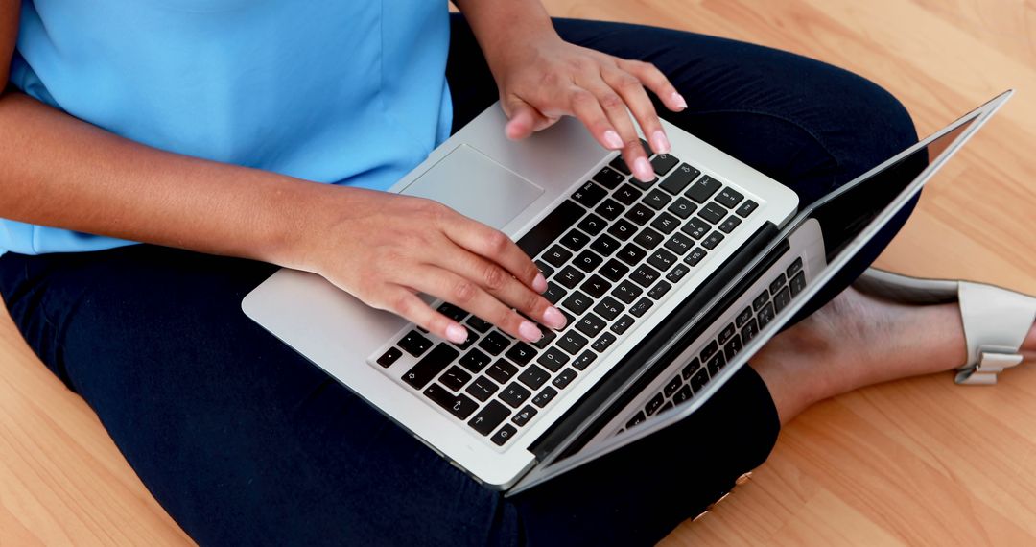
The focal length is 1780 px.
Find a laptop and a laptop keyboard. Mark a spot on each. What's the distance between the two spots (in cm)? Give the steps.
Laptop: pixel (609, 283), depth ≈ 128.3 cm
Laptop keyboard: pixel (583, 283), depth ≈ 128.3 cm
Gap in the image plane ≈ 1.9 cm
Depth gap = 128.3 − 128.3 = 0.0 cm
Total distance = √(gap in the image plane² + depth gap²) = √(1.9² + 0.0²) = 1.9 cm
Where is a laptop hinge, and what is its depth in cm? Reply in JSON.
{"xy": [657, 342], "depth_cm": 126.7}
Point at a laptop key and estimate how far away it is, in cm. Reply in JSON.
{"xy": [551, 228], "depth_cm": 131.2}
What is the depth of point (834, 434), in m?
1.51
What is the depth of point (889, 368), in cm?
151.7
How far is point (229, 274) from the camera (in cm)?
130.9
